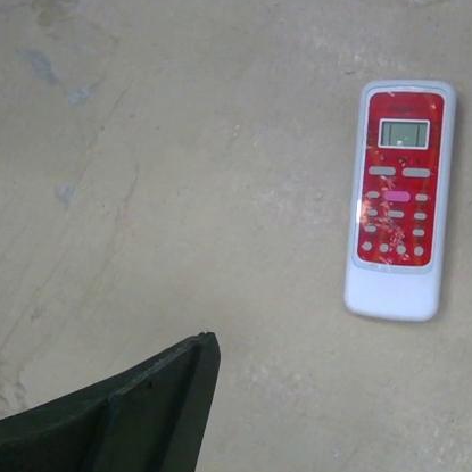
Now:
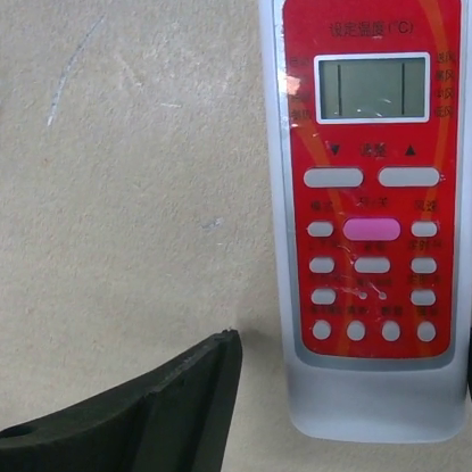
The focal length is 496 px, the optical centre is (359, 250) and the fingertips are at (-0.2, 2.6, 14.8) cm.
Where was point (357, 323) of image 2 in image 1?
[385, 244]
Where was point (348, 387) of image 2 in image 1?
[378, 280]
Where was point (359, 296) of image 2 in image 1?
[388, 230]
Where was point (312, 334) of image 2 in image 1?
[362, 248]
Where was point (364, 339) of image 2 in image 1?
[387, 253]
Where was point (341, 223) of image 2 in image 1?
[383, 192]
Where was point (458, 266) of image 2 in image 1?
[437, 218]
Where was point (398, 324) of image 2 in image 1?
[405, 247]
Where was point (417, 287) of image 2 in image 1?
[416, 227]
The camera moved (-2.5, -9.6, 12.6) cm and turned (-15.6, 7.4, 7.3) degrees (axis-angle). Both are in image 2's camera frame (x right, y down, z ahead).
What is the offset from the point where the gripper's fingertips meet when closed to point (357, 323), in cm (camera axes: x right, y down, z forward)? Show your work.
Match in image 1: (385, 244)
Lens distortion: small
Without the rotation = (385, 244) rotated by (15.6, -7.4, -7.3) degrees = (310, 106)
Parallax in y = 106 - 323 = -217 px
Pixels from centre = 106 - 250 = -144 px
Depth = (focal length · move down - pixels from centre · move ahead) / parallax = (496 · (-9.6) - (-144) · 12.6) / (-217) = (-4761.6 - (-1814.4)) / (-217) = -2947.2 / (-217) = 13.6 cm
Right of the camera = (x - centre x) · depth / focal length = (357 - 359) · 13.6 / 496 = -0.1 cm
Down from the camera = (y - centre y) · depth / focal length = (323 - 250) · 13.6 / 496 = 2.0 cm
Offset = (right, down, depth) - fingertips = (-0.1, 2.0, 13.6) - (-0.2, 2.6, 14.8) = (0.1, -0.6, -1.2) cm
Between the fingers? maybe
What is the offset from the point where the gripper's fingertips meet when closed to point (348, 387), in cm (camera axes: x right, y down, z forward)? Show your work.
Match in image 1: (378, 280)
Lens distortion: small
Without the rotation = (378, 280) rotated by (15.6, -7.4, -7.3) degrees = (308, 145)
Parallax in y = 145 - 387 = -242 px
Pixels from centre = 145 - 250 = -105 px
Depth = (focal length · move down - pixels from centre · move ahead) / parallax = (496 · (-9.6) - (-105) · 12.6) / (-242) = (-4761.6 - (-1323)) / (-242) = -3438.6 / (-242) = 14.2 cm
Right of the camera = (x - centre x) · depth / focal length = (348 - 359) · 14.2 / 496 = -0.3 cm
Down from the camera = (y - centre y) · depth / focal length = (387 - 250) · 14.2 / 496 = 3.9 cm
Offset = (right, down, depth) - fingertips = (-0.3, 3.9, 14.2) - (-0.2, 2.6, 14.8) = (-0.1, 1.3, -0.6) cm
Between the fingers? yes
